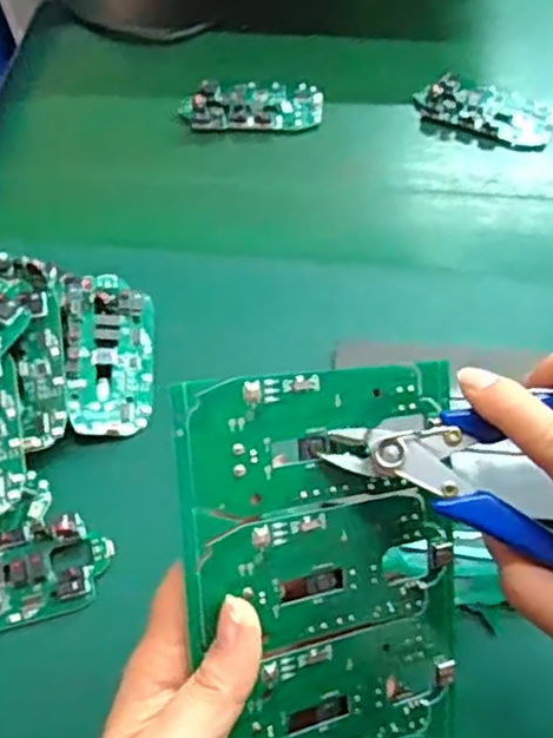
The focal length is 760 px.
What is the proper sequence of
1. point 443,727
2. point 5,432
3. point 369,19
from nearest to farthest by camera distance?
point 443,727
point 5,432
point 369,19

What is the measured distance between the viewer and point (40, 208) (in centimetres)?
51.4

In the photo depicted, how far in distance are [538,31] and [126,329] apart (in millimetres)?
490

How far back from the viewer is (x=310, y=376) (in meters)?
0.26

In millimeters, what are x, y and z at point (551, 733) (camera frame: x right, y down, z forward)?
(126, 168, 329)

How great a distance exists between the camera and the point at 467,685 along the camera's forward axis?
341mm

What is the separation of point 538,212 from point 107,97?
0.979 feet

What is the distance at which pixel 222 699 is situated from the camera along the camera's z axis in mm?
227

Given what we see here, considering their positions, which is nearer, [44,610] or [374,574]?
[374,574]

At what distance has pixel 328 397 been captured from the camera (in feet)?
0.86

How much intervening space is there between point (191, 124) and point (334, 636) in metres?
0.39

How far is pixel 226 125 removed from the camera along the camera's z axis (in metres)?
0.54

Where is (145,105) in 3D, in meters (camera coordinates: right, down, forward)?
(-0.087, -0.178, 0.548)

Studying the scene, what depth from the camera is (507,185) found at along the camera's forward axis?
0.50 m

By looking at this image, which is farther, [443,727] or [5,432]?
[5,432]

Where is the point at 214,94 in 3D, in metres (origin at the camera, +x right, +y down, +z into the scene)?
(-0.041, -0.186, 0.547)

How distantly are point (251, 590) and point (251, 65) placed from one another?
0.44 metres

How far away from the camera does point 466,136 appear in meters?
0.53

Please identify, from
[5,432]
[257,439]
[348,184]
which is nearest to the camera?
[257,439]

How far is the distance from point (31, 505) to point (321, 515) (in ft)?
0.63

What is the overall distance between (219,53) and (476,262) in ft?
0.84

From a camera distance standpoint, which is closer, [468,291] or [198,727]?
[198,727]

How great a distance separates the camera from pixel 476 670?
1.115 feet
